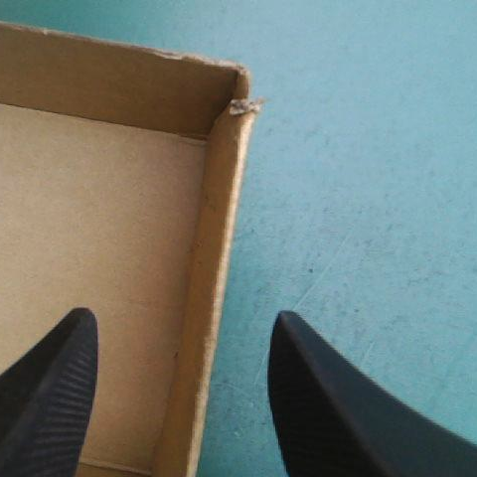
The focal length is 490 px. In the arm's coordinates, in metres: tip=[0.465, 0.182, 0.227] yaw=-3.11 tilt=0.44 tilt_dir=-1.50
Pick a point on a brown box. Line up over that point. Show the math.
Brown box: pixel (50, 173)
Going straight down, the gripper lands at: (184, 299)
Gap right in the image ≈ -0.073 m
Gap up in the image ≈ 0.064 m
Image right, in the arm's axes = (cos(yaw), sin(yaw)) = (cos(-3.11), sin(-3.11)) = (-1.000, -0.032)
Image up, in the arm's axes = (-sin(yaw), cos(yaw)) = (0.032, -1.000)
Move = gap right × image right + gap up × image up = -0.073 × (-1.000, -0.032) + 0.064 × (0.032, -1.000) = (0.075, -0.062) m
Target = tip + move = (0.465, 0.182) + (0.075, -0.062) = (0.540, 0.120) m
Distance to move = √(0.075² + (-0.062)²) = 0.097 m
Lined up to begin with (within 0.02 m)? 0.097 ≥ 0.02, so no
